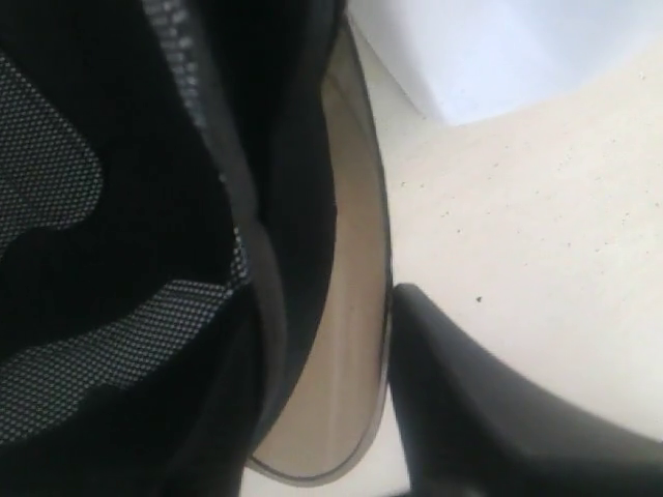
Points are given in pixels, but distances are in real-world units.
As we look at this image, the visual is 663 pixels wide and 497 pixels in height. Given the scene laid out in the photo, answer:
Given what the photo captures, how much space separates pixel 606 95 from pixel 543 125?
37 millimetres

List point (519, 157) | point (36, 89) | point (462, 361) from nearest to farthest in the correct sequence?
point (462, 361) < point (36, 89) < point (519, 157)

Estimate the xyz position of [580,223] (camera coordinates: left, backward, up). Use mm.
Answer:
(-126, -259, 1)

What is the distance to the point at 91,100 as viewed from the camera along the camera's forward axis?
0.186 m

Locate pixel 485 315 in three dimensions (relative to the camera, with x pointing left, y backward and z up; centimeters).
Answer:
(-7.7, -25.3, -4.4)

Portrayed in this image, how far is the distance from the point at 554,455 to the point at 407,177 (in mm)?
184

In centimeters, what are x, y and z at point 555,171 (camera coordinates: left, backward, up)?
(-11.1, -25.3, 2.7)

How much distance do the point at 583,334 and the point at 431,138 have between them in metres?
0.131

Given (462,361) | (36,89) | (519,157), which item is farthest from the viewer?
(519,157)

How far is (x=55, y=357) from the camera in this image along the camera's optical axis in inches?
7.26

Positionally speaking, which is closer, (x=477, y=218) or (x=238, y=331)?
(x=238, y=331)

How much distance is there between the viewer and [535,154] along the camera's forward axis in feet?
0.819

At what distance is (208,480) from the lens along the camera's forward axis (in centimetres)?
7.9

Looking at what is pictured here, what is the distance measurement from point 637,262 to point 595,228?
0.104ft

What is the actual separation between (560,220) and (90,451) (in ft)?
0.809

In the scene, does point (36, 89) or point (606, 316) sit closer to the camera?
point (36, 89)

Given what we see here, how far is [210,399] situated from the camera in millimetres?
78

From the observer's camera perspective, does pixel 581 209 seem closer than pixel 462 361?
No

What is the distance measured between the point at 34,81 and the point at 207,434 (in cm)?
15.6

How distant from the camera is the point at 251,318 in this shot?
112 mm

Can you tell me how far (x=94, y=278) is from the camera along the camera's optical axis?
0.193m

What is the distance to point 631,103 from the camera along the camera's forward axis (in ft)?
0.844

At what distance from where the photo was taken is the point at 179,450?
6.1 centimetres
